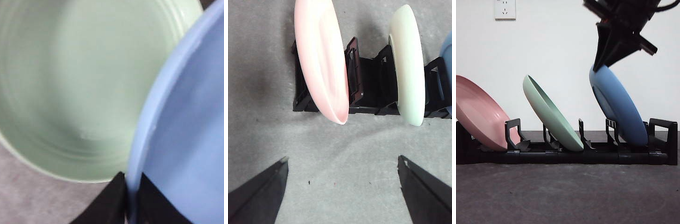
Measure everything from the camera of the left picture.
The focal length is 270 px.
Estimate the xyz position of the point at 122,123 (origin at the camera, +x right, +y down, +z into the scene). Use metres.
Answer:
(0.010, 0.011, 0.252)

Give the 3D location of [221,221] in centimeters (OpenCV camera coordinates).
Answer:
(7.2, 7.2, 17.2)

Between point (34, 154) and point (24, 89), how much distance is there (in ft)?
0.171

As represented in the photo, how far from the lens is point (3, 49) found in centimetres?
19.0

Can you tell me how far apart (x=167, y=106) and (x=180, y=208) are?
0.067m

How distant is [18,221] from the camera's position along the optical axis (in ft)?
1.143

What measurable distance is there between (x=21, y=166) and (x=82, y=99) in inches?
6.63

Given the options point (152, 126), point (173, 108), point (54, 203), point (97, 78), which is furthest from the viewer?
point (54, 203)

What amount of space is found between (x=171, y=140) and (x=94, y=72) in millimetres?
123

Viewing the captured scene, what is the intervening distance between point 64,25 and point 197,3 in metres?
0.109

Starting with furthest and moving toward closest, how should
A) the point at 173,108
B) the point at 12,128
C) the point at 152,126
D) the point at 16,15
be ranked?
the point at 12,128 > the point at 16,15 > the point at 173,108 > the point at 152,126

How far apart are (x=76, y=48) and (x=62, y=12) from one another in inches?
1.15

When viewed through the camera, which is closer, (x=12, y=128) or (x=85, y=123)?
(x=12, y=128)

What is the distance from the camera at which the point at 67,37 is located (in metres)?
0.216

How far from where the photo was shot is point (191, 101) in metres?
0.128

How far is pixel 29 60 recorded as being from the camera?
0.207m

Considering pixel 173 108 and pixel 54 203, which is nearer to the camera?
pixel 173 108

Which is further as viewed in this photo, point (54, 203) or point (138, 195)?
point (54, 203)

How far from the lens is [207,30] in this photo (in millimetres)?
92

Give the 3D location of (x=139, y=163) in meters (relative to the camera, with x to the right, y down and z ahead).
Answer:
(0.010, 0.019, 0.095)

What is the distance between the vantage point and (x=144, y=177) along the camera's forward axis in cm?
11.0

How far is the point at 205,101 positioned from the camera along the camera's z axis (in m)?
0.133

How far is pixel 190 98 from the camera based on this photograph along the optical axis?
0.126 metres
